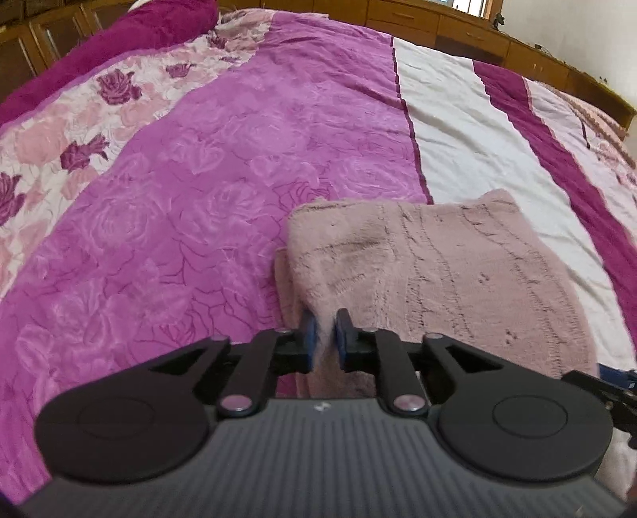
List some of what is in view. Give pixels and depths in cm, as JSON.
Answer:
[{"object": "pink knitted garment", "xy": [438, 279], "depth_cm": 19.0}, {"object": "bed", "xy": [179, 199], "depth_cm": 27.8}]

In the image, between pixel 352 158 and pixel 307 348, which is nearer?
pixel 307 348

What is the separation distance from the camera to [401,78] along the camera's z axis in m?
0.624

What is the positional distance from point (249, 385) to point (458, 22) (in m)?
2.548

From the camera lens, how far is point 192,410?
53 mm

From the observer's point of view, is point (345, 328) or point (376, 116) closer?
point (345, 328)

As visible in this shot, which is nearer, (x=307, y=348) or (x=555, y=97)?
(x=307, y=348)

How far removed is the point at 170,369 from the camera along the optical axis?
7.5 cm

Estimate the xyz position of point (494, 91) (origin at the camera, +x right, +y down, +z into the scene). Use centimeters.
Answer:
(52.0, -46.5, 69.9)

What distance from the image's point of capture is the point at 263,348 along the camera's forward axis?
88 mm

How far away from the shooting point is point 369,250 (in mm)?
203

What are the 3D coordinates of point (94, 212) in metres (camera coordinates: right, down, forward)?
(-0.253, -0.036, 0.254)

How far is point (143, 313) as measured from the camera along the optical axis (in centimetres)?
18.6

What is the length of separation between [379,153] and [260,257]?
9.44 inches

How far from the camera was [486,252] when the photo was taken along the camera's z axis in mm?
210

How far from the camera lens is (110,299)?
190 mm

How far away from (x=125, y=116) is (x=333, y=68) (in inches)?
18.83

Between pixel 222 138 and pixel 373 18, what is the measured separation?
6.714 feet
